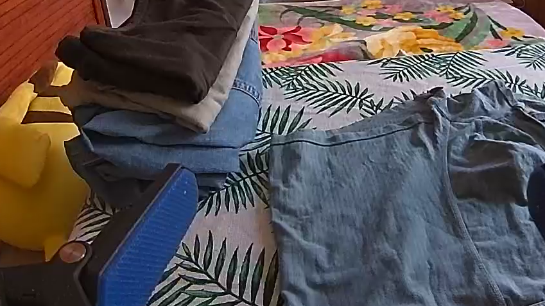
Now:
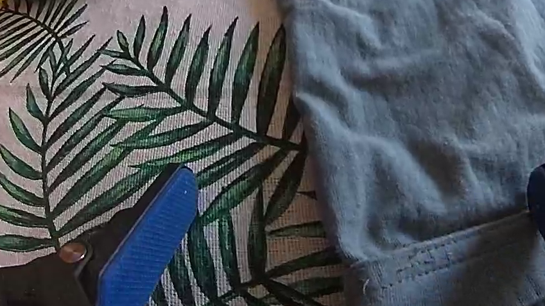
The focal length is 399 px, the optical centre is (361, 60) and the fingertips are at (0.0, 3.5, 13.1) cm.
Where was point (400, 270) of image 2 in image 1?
out of view
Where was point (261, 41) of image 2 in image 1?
[265, 259]
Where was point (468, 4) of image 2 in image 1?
[380, 239]
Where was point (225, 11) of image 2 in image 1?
[245, 238]
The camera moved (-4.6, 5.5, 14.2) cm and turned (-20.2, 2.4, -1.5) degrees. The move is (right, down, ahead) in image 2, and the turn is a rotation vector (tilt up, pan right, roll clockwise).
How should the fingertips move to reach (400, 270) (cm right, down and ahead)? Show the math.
Same point in image 1: out of view, so can't triangulate
Estimated depth ~ 9.0 cm
Right of the camera ~ 1.0 cm
Down from the camera ~ 5.3 cm
From the fingertips = (right, down, depth) - fingertips = (1.0, 5.3, 9.0) - (0.0, 3.5, 13.1) = (1.0, 1.8, -4.1) cm
Between the fingers? maybe
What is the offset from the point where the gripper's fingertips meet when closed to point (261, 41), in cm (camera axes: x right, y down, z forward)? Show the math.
Same point in image 1: (265, 259)
Lens distortion: too large to triangulate
Estimated depth ~ 15.9 cm
Right of the camera = (x - centre x) * depth / focal length = (261 - 361) * 15.9 / 399 = -4.0 cm
Down from the camera = (y - centre y) * depth / focal length = (41 - 60) * 15.9 / 399 = -0.8 cm
From the fingertips = (right, down, depth) - fingertips = (-4.0, -0.8, 15.9) - (0.0, 3.5, 13.1) = (-4.0, -4.3, 2.8) cm
Between the fingers? no
